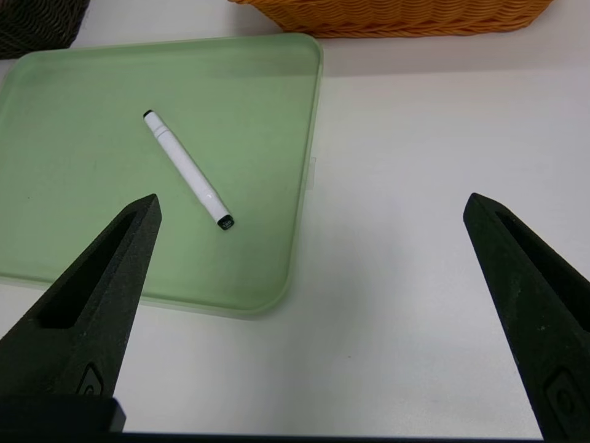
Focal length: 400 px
**Work out how far pixel (284, 301) is from the camera's viewpoint. Use inches. Format: JSON**
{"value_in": 12.1}

**I want to know how far pixel (402, 275) is from the camera. Use inches. Format: JSON**
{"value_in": 11.6}

**which is deeper pixel (326, 410) or pixel (228, 122)
Format: JSON**
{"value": "pixel (228, 122)"}

**Judging by depth only, is pixel (261, 336) nearer to the viewer than pixel (260, 47)? Format: JSON**
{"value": true}

**How far is pixel (402, 275) to pixel (158, 395) in inches? Format: JSON**
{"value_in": 8.1}

